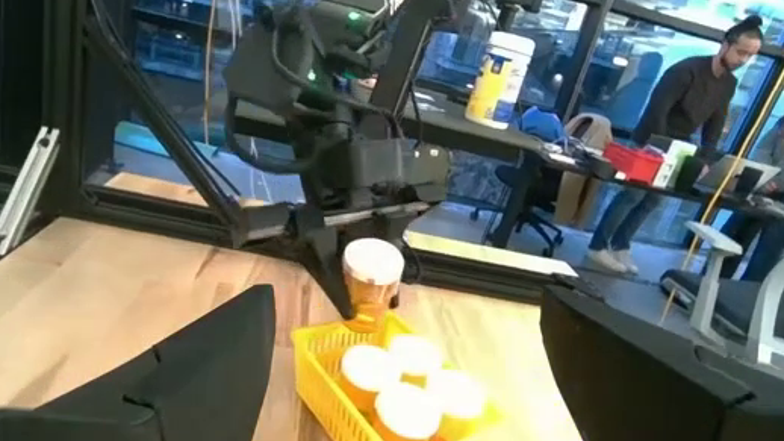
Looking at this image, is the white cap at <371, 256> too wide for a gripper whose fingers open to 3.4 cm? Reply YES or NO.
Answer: YES
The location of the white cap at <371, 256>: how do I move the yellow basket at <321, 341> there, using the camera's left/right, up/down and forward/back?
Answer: 4.2 cm right, then 7.3 cm up, then 2.7 cm back
